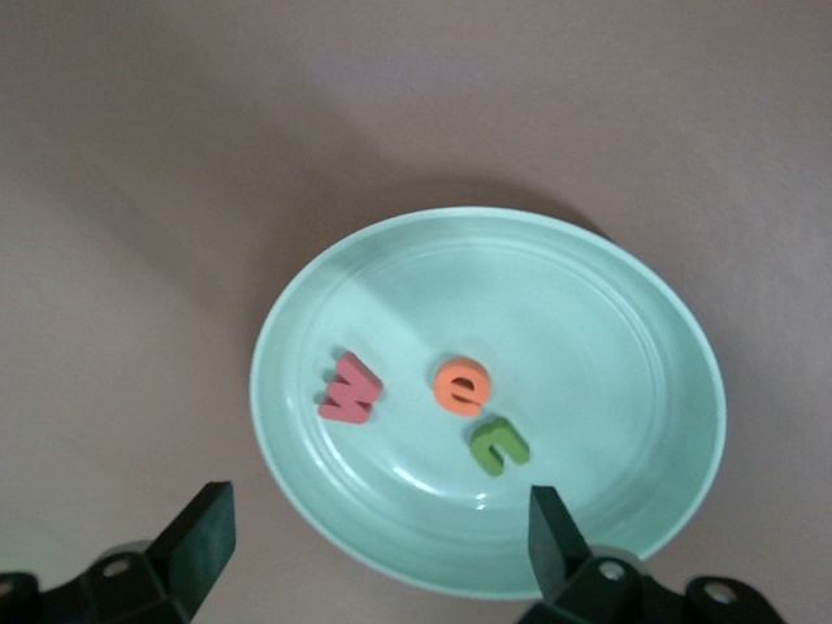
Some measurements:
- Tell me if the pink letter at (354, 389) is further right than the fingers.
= No.
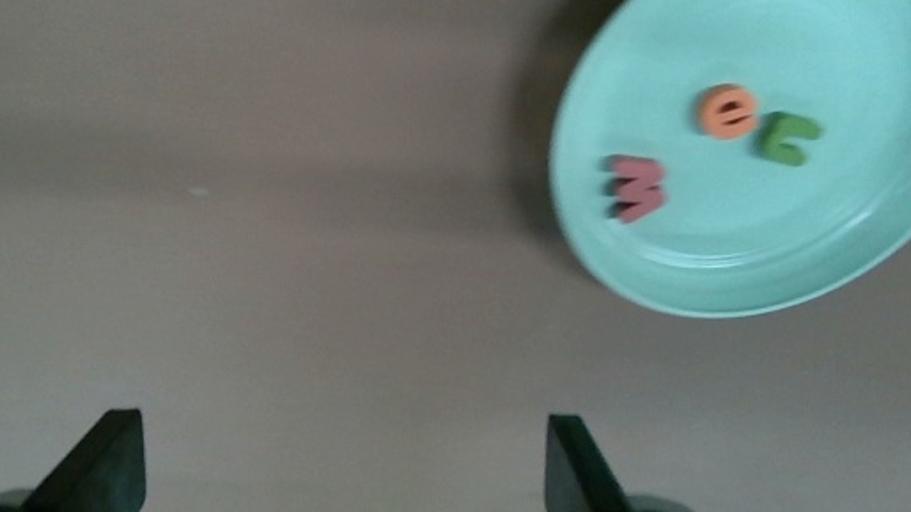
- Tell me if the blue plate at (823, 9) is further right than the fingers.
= Yes.
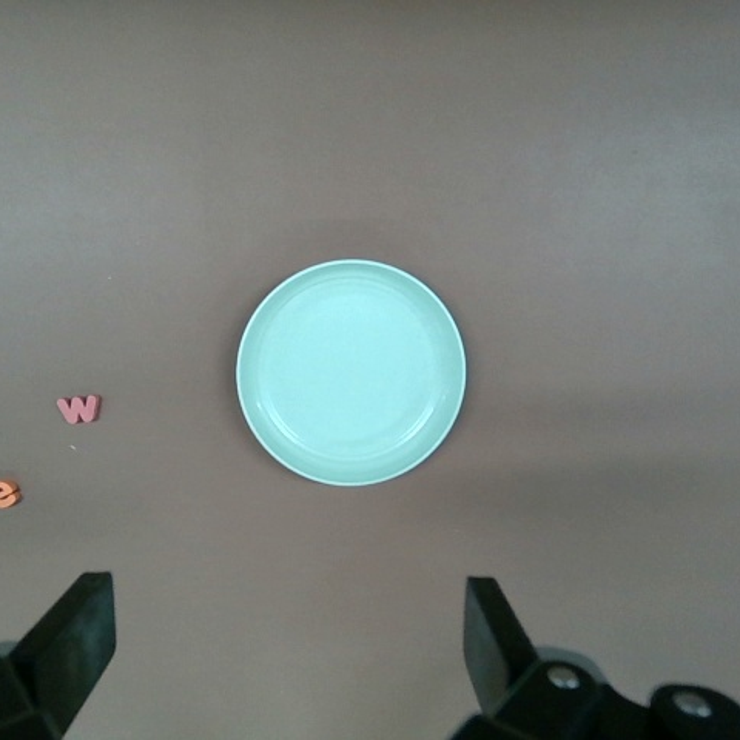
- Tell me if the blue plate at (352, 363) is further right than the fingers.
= Yes.
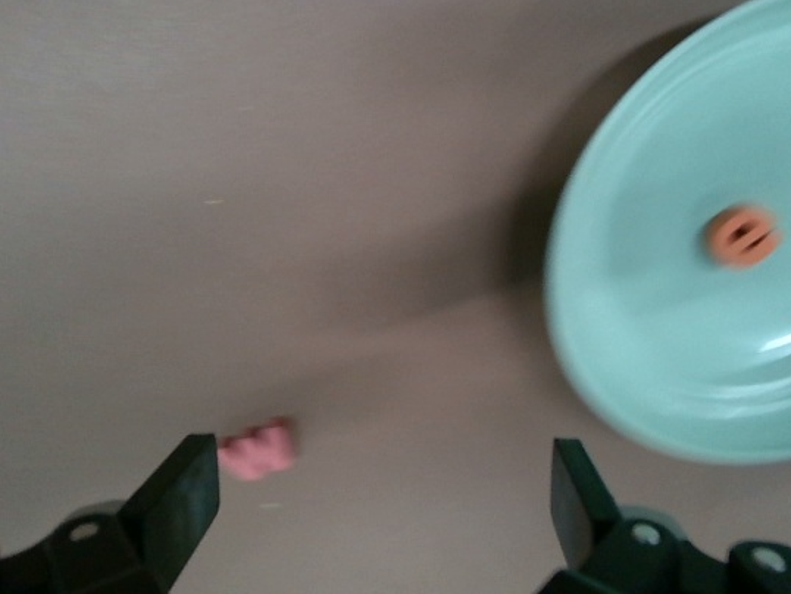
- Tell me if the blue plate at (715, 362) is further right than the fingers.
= Yes.
